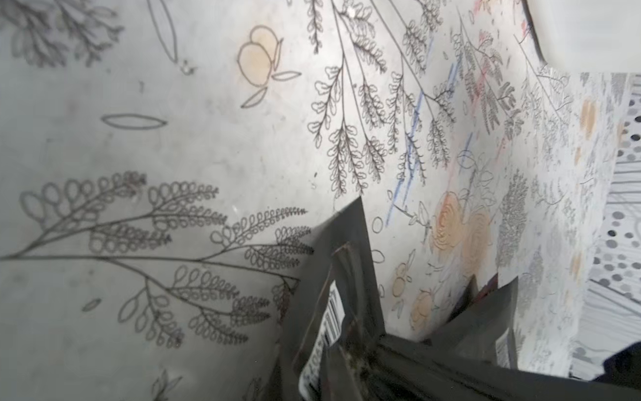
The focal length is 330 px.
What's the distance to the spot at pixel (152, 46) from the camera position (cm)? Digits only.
6.0
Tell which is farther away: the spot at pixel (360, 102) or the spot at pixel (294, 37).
spot at pixel (360, 102)
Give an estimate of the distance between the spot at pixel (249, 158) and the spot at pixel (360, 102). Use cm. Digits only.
4.4
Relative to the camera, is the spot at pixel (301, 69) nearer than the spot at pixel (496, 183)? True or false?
True
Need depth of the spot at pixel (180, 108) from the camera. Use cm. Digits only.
6.6
